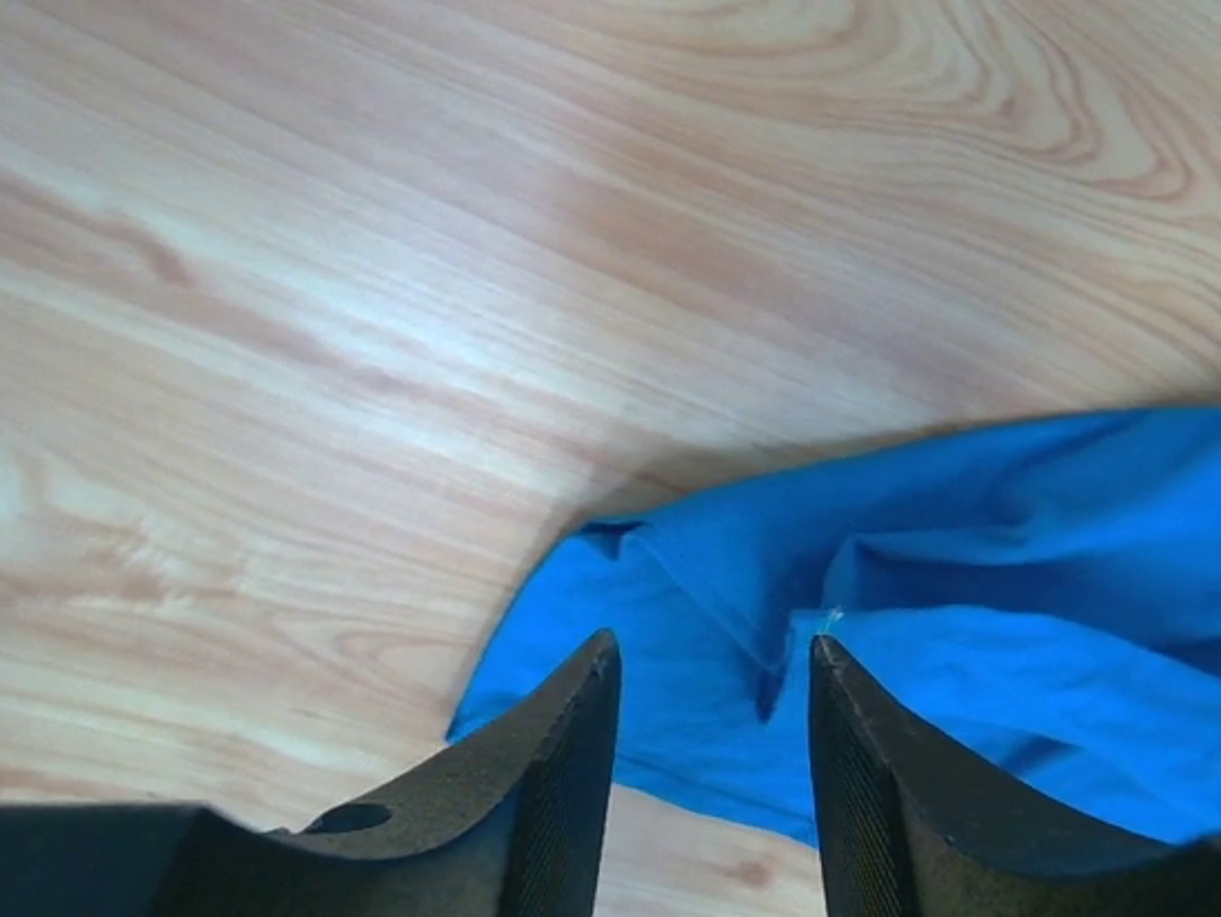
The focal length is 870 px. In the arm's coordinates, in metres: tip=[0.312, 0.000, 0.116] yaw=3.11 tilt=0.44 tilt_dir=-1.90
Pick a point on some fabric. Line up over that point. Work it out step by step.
Fabric: pixel (1151, 609)
Where the gripper would land: (664, 448)
Error right in the picture ≈ 0.145 m
Error up in the picture ≈ -0.048 m
Picture right, in the arm's axes = (cos(yaw), sin(yaw)) = (cos(3.11), sin(3.11)) = (-1.000, 0.032)
Picture up, in the arm's axes = (-sin(yaw), cos(yaw)) = (-0.032, -1.000)
Move = error right × picture right + error up × picture up = 0.145 × (-1.000, 0.032) + (-0.048) × (-0.032, -1.000) = (-0.143, 0.053) m
New position = tip + move = (0.312, 0.000) + (-0.143, 0.053) = (0.169, 0.053) m
Distance to move = √((-0.143)² + 0.053²) = 0.153 m
Lined up to begin with (within 0.02 m)? 0.153 ≥ 0.02, so no
